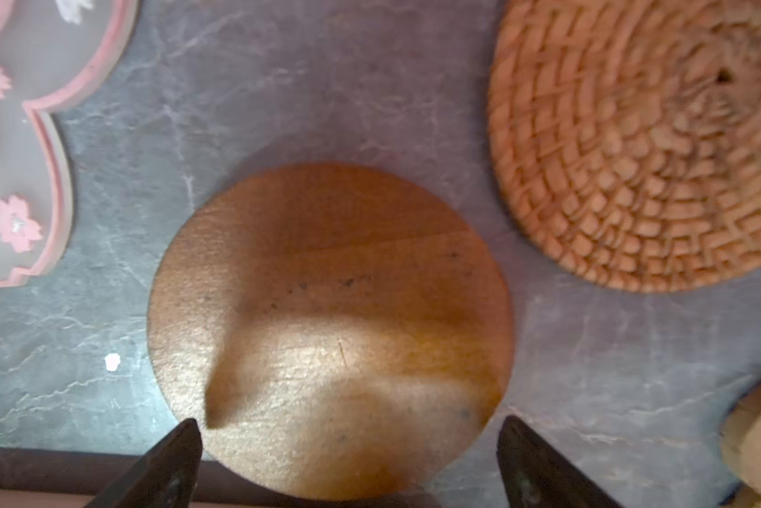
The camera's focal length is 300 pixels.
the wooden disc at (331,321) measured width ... 107 mm
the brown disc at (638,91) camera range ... 74 mm
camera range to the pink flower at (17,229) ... 91 mm
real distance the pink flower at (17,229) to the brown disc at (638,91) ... 174 mm
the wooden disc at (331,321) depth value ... 89 mm
